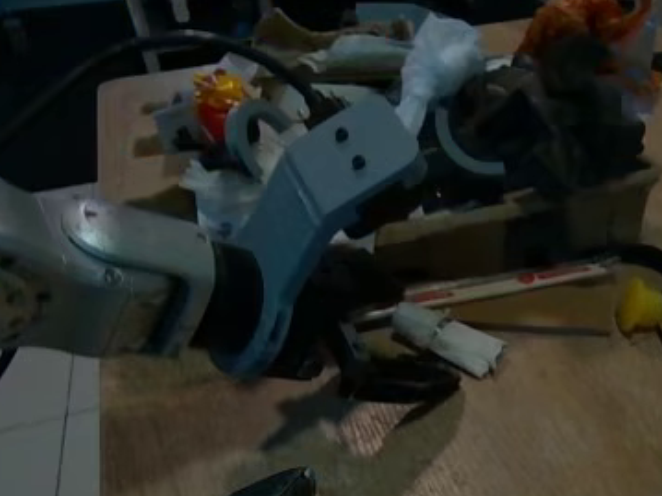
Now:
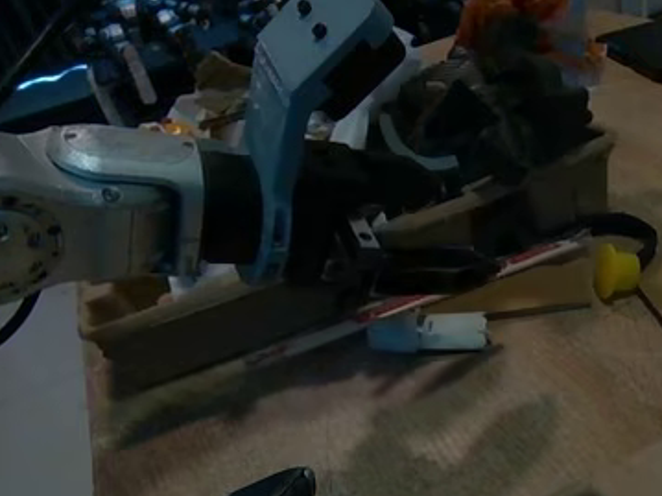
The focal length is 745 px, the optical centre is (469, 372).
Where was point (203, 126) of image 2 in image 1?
[255, 82]
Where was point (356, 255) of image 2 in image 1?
moved
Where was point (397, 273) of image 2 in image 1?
moved
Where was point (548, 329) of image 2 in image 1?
[565, 351]
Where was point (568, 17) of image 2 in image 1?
[637, 44]
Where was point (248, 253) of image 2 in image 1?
moved
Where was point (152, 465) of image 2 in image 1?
[160, 420]
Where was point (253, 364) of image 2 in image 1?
hidden
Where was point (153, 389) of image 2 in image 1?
hidden
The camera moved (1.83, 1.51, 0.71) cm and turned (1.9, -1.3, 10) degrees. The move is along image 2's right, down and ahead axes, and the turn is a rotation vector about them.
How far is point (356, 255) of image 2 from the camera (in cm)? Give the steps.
In image 1: it moved, so can't triangulate
Depth by eye ≈ 33.3 cm
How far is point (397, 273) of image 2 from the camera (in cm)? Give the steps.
In image 1: it moved, so can't triangulate
Depth by eye ≈ 35.1 cm
